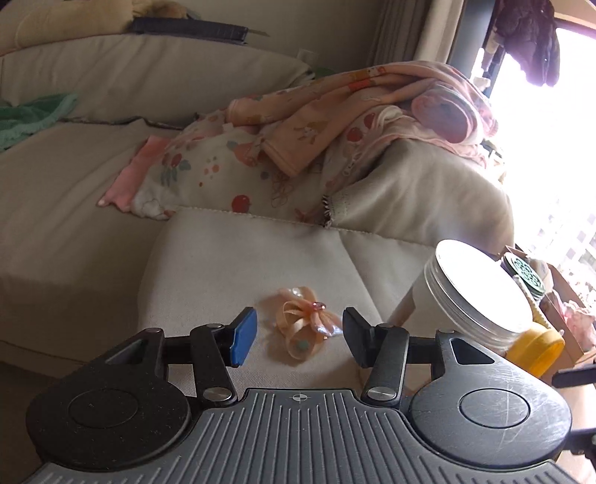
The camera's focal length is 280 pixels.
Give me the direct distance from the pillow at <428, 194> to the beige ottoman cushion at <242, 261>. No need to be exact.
23 cm.
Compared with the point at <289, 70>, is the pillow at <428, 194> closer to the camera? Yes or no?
Yes.
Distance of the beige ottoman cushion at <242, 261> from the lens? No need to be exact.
24 cm.
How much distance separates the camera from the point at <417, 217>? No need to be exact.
33 cm.
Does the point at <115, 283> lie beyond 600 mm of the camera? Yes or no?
No.
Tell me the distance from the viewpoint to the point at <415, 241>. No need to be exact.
36 cm.
